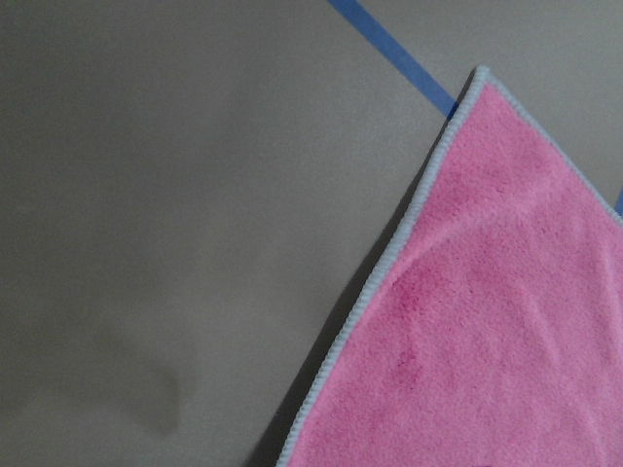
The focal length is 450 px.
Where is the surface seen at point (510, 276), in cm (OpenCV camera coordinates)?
(10.5, 2.2, 23.7)

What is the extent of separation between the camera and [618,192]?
11.05 inches

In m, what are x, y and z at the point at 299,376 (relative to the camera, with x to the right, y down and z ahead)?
(-0.005, 0.060, 0.194)

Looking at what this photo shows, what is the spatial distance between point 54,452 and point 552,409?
0.816 ft

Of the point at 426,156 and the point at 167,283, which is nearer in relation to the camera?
the point at 167,283

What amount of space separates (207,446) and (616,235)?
0.263 m

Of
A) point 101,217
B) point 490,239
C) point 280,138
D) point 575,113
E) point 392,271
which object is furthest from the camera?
point 575,113

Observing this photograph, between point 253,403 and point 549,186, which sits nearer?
point 253,403

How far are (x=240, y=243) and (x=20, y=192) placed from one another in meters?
0.077

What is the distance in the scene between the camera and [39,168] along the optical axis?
0.150 meters

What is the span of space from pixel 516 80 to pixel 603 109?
74 millimetres

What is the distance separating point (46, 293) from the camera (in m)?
0.152

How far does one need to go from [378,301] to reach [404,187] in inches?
2.15

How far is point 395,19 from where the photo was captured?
0.206 m

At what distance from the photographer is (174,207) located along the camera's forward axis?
169mm

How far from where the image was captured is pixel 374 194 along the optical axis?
205 mm

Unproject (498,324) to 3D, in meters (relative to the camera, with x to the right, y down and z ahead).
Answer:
(0.098, 0.046, 0.235)

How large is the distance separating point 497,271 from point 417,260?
0.173 feet

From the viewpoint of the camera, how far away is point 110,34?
157 mm

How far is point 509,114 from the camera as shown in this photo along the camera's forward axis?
236mm

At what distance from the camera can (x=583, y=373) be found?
0.267m

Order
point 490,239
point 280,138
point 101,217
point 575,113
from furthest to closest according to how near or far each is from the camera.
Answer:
point 575,113 → point 490,239 → point 280,138 → point 101,217
